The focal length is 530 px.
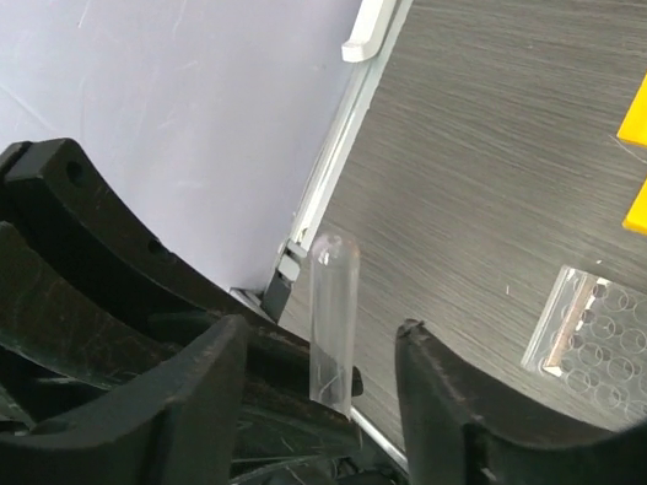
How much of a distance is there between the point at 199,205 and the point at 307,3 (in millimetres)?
239

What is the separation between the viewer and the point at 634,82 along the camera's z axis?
36.7 cm

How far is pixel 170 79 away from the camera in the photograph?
0.50 metres

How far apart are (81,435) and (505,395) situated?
0.07 m

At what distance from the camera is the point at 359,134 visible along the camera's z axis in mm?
545

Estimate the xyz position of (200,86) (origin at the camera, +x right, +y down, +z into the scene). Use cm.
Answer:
(-12.0, -15.2, 52.6)

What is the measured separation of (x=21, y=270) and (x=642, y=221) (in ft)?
1.15

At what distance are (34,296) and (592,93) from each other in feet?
1.28

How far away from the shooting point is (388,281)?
49.2 cm

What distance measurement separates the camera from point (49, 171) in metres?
0.14

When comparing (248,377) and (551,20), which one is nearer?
(248,377)

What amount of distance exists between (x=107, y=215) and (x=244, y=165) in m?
0.45

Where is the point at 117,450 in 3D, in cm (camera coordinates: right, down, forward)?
(-2.3, 2.3, 5.9)

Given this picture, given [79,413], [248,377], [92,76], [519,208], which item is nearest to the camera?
[79,413]

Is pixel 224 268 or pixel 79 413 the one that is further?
pixel 224 268

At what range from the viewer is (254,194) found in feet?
2.03

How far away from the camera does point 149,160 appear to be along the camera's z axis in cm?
52.6

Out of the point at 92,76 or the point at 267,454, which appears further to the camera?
the point at 92,76

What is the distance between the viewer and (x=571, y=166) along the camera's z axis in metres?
0.39

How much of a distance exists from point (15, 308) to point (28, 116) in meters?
0.40

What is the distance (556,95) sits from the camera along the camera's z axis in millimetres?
404

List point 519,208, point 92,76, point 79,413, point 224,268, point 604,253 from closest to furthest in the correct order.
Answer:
point 79,413, point 604,253, point 519,208, point 92,76, point 224,268

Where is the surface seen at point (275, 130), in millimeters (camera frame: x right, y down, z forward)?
(-53, -123, 596)
